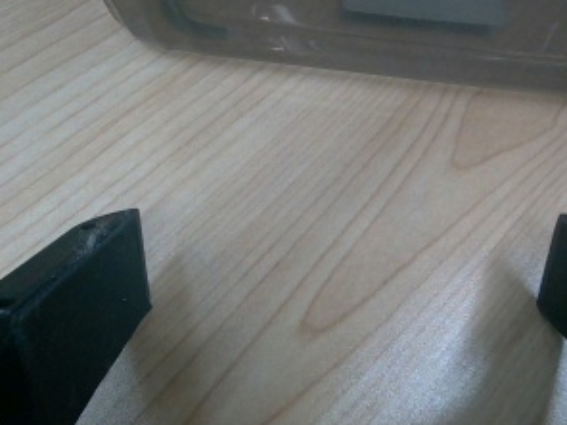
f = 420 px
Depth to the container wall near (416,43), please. About 13.1 centimeters from the camera.
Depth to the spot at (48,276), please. About 6.3 centimeters from the camera.
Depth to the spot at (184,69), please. About 12.9 centimeters from the camera.
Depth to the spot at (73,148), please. About 11.8 centimeters from the camera.
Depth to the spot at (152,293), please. About 9.9 centimeters from the camera.
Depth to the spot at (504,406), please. About 8.5 centimeters from the camera.
